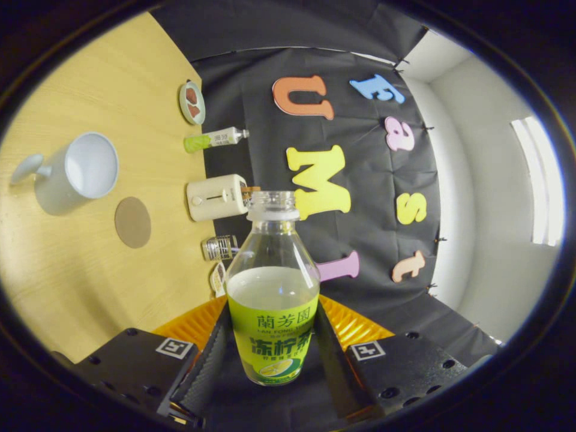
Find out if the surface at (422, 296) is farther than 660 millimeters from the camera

yes

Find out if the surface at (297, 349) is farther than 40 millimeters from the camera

yes

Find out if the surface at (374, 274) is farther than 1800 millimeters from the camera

no

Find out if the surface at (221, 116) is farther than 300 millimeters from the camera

yes

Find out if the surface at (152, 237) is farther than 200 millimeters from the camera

yes

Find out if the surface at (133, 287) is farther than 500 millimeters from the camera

no

